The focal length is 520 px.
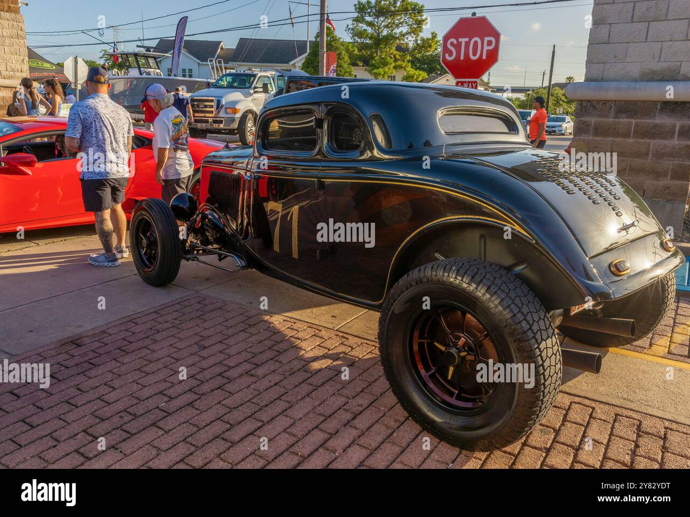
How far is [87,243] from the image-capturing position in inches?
275

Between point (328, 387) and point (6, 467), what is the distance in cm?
184

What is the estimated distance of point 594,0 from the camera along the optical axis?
23.7 ft

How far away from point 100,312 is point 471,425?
350 cm

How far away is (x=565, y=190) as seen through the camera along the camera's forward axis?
9.87ft

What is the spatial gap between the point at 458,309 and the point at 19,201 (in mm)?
5860

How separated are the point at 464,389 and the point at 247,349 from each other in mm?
1812

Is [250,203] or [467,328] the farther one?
[250,203]

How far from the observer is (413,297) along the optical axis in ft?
9.42

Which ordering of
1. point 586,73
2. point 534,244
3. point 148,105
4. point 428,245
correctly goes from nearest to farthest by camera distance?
point 534,244 < point 428,245 < point 586,73 < point 148,105

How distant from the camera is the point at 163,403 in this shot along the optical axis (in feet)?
10.8

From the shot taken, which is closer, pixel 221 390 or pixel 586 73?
pixel 221 390

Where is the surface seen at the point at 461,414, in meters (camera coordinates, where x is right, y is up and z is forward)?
(0.64, -0.86, 2.86)

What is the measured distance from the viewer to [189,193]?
217 inches

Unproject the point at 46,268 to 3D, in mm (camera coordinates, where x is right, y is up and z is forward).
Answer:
(-3357, -113, 5876)

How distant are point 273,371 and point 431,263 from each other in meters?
1.50

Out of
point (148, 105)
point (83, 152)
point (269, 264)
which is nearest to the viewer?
point (269, 264)

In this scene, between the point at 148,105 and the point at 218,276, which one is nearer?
the point at 218,276

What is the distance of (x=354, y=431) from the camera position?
304cm

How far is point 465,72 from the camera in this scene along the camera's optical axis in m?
6.94

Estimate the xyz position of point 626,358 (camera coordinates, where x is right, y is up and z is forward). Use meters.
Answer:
(2.15, -0.76, 3.98)

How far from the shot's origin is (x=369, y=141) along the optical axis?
140 inches
